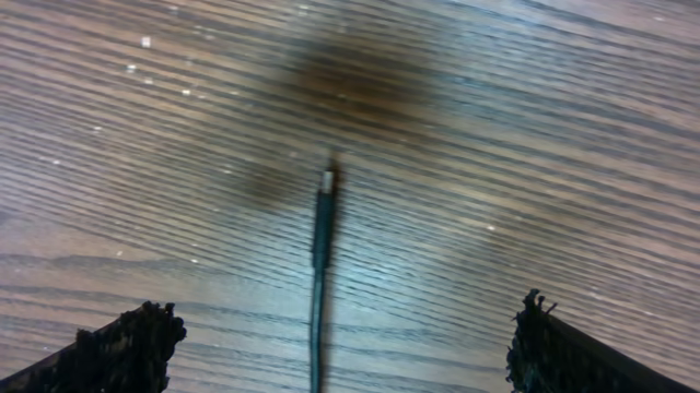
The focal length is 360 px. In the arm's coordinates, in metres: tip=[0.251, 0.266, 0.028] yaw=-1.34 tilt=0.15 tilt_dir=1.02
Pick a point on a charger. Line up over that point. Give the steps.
Charger: at (318, 300)
Going straight down, the gripper lands at: (358, 256)
Offset right in the image ~ -0.015 m
Offset up in the image ~ -0.020 m
Image right, in the arm's axes = (cos(yaw), sin(yaw)) = (cos(-1.34), sin(-1.34)) = (0.229, -0.973)
Image up, in the arm's axes = (-sin(yaw), cos(yaw)) = (0.973, 0.229)
Move = offset right * image right + offset up * image up = -0.015 * (0.229, -0.973) + (-0.020) * (0.973, 0.229) = (-0.023, 0.010) m
Goal = tip + move = (0.251, 0.266) + (-0.023, 0.010) = (0.228, 0.276) m
Distance to move = sqrt((-0.023)**2 + 0.010**2) = 0.025 m
Already lined up (within 0.02 m)? 0.025 >= 0.02, so no
